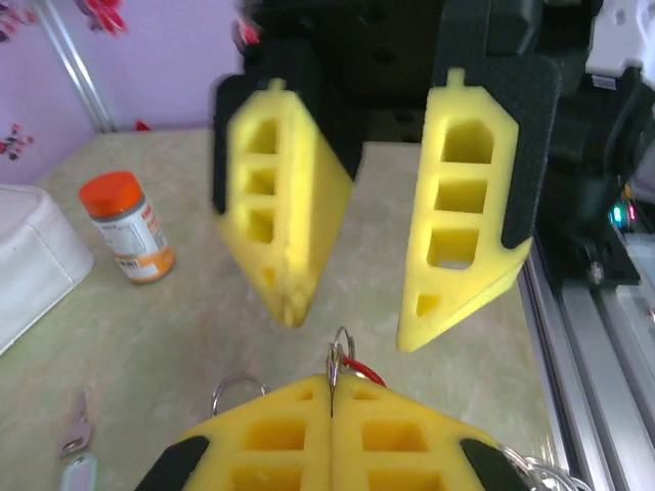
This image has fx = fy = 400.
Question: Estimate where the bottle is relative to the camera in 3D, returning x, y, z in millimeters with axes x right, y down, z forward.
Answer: (-188, 1, 389)

